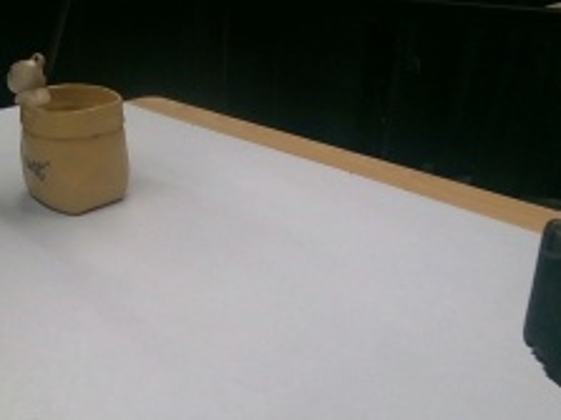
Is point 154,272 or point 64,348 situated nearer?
point 64,348

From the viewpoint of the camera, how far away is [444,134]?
206.4 centimetres

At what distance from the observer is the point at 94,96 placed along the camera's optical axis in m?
0.404

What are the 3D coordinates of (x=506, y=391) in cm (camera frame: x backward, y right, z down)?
(-25.8, 9.9, 8.0)

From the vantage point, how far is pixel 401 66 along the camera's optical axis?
5.329ft

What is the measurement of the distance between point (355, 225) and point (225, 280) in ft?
0.389

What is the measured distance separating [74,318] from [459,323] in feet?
0.661

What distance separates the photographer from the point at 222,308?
295 millimetres

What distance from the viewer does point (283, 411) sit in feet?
0.766

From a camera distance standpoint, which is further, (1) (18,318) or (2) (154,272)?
(2) (154,272)

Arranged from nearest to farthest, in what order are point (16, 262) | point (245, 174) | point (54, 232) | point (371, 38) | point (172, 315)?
point (172, 315) < point (16, 262) < point (54, 232) < point (245, 174) < point (371, 38)

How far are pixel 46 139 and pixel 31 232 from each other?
64 millimetres

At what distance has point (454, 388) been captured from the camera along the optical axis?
0.256 meters

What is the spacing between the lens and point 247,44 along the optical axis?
1.631 meters

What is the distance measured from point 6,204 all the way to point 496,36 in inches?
72.51

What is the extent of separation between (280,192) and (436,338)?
0.615 ft

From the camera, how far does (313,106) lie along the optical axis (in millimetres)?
1763

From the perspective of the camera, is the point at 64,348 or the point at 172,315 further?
the point at 172,315

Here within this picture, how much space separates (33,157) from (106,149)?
52 millimetres

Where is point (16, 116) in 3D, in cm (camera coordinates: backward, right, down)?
(-58.2, -29.8, -10.5)

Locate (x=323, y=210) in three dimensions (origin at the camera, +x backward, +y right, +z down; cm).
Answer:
(-41.6, 3.0, 0.0)

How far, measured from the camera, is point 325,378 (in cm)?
25.4

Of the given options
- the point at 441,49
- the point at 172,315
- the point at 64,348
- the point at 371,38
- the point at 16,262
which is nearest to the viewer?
the point at 64,348
